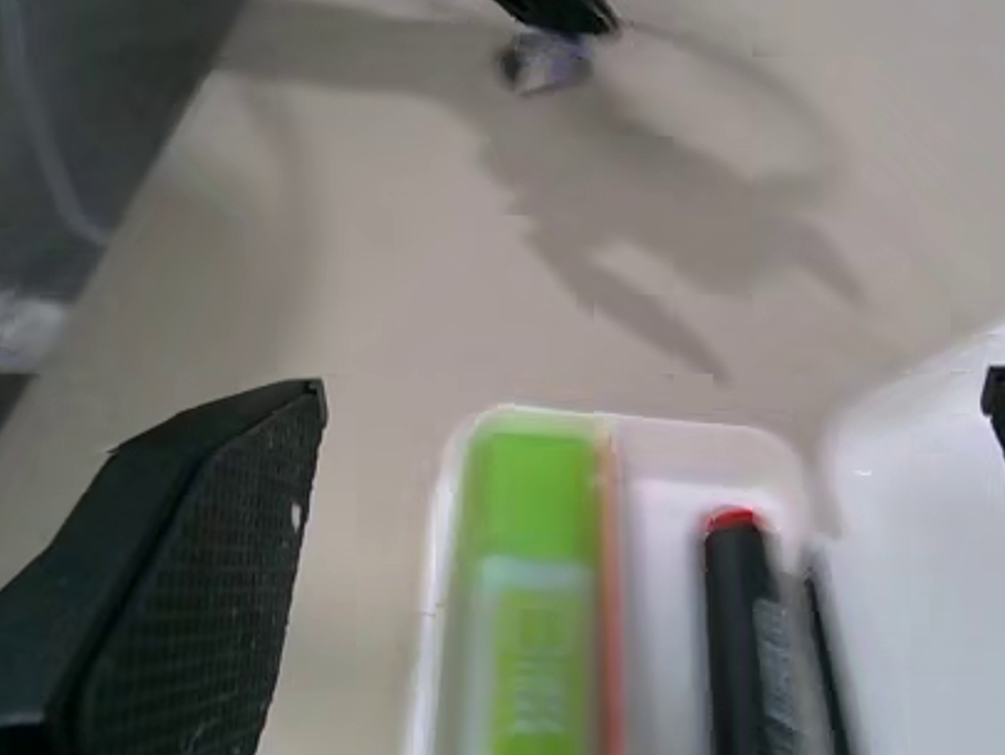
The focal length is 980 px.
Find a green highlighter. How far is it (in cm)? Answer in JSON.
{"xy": [526, 580], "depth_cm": 19.9}
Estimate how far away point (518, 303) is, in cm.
28.2
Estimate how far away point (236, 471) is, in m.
0.078
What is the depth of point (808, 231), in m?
0.325
